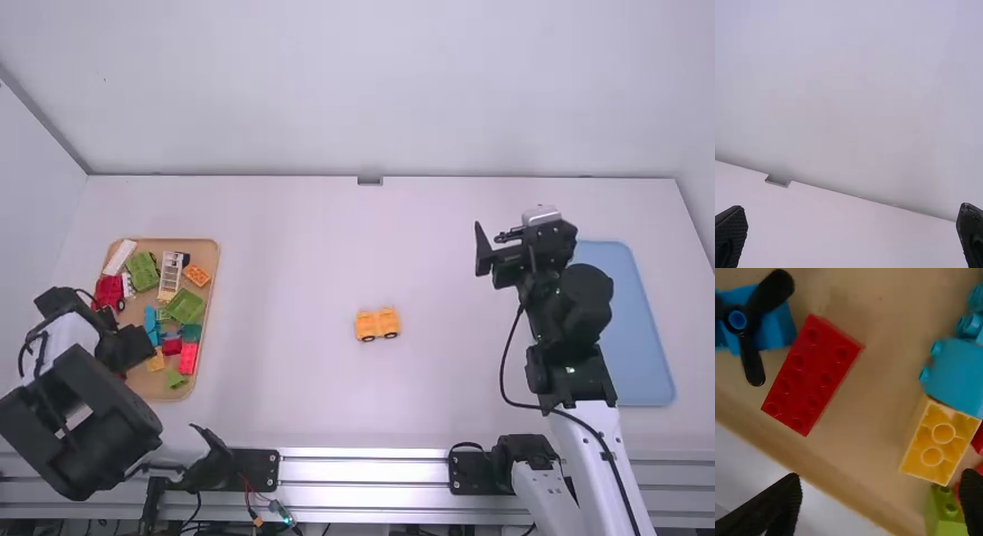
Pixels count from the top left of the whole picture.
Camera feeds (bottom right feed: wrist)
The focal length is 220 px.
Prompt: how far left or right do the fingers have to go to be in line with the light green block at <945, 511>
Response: 4.4 centimeters right.

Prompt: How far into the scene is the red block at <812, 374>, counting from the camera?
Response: Approximately 12.3 centimeters.

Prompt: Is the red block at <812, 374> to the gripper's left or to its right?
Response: Left.

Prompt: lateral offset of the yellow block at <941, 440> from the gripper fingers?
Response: 3.7 centimeters right.

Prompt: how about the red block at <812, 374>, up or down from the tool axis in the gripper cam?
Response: Up.

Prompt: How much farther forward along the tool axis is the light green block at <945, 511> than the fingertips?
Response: Approximately 3.0 centimeters.

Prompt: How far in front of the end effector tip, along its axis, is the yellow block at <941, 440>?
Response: Approximately 3.8 centimeters.

